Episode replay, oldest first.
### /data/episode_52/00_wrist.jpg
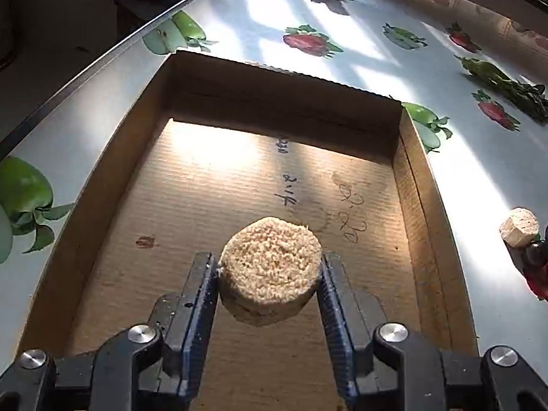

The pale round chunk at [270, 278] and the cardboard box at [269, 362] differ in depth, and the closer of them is the pale round chunk.
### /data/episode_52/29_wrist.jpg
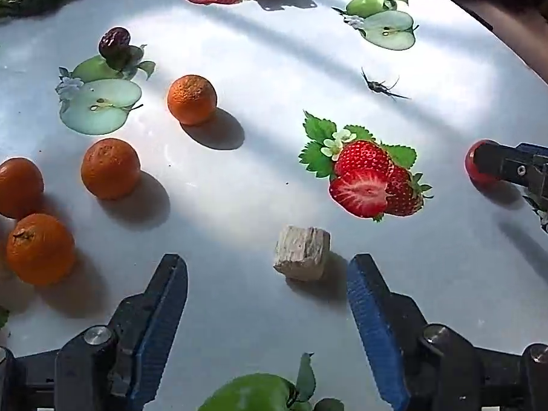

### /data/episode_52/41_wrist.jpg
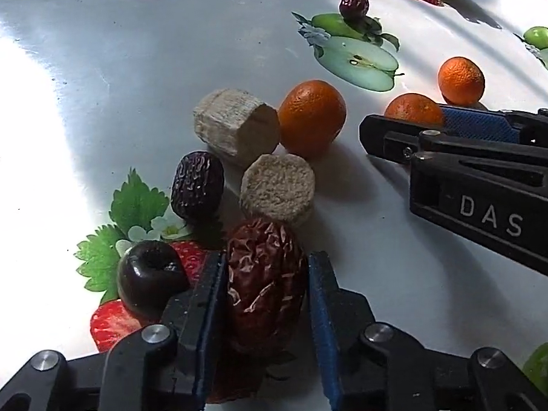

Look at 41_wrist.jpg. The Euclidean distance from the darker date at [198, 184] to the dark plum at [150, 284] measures 1.6 in.
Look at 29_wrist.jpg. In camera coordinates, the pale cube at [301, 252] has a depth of 6.4 in.
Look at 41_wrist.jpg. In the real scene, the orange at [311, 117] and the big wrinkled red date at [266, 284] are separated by 2.9 in, point to point.
